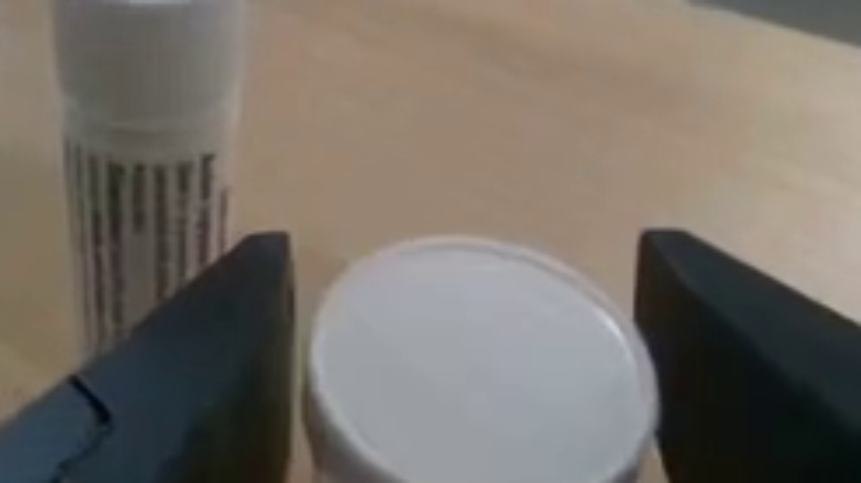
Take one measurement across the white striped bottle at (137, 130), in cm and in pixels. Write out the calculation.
Physical span ≈ 1.7 cm
Opposite edges: (64, 136), (235, 122)
Span in the image = sqrt((235 - 64)^2 + (136 - 122)^2) = 172 px
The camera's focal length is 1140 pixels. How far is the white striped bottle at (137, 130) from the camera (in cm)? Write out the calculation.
Distance = focal length * physical span / span in the image = 1140 * 1.7 / 172 = 11.3 cm
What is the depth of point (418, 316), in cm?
8.7
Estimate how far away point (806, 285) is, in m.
0.19
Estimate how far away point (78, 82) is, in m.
0.11
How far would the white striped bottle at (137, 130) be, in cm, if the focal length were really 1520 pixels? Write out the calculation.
Distance = focal length * physical span / span in the image = 1520 * 1.7 / 172 = 15.0 cm
